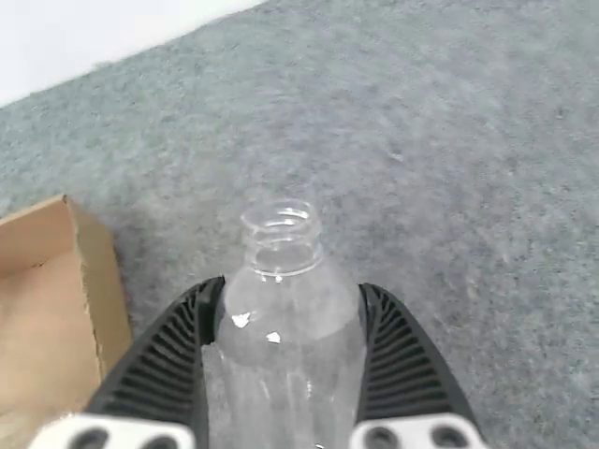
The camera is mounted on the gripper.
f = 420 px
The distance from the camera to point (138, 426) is 7.7 cm.
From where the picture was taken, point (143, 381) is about 9.0 cm away.
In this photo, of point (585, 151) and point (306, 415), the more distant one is point (585, 151).
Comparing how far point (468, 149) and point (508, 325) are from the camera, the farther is point (468, 149).
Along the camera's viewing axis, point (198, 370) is 9.9 cm out.
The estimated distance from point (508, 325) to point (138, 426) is 21.7 cm.
